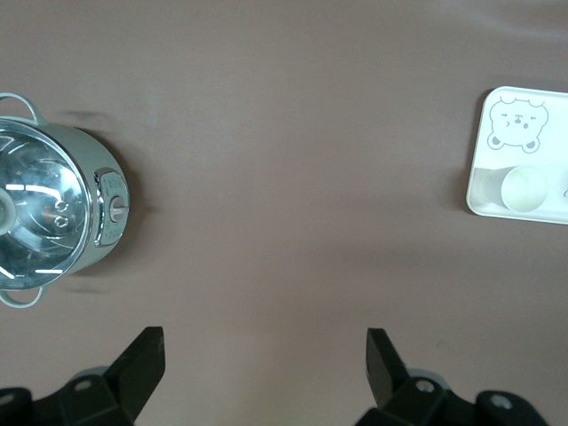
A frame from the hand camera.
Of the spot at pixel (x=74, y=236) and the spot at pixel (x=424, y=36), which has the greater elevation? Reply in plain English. The spot at pixel (x=74, y=236) is higher.
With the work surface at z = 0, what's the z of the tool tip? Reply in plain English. The tips are 45.6 centimetres up.
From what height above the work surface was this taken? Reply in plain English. The camera is at 60.9 centimetres.
